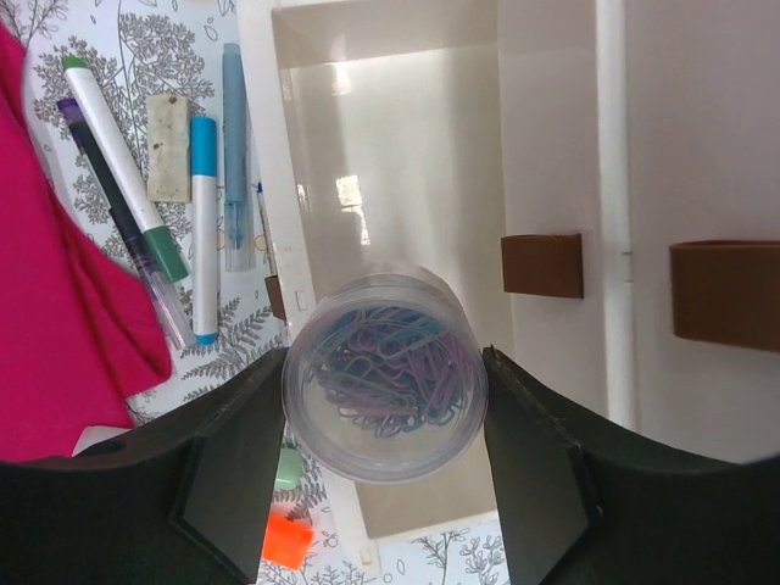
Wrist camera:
<question>Quick check: width of the clip tub seen at column 384, row 408?</question>
<answer>Best guess: 57 mm.</answer>
<question>Which is the far one, the clip tub seen at column 384, row 408 or the open bottom drawer seen at column 402, row 159?</question>
<answer>My answer is the open bottom drawer.</answer>
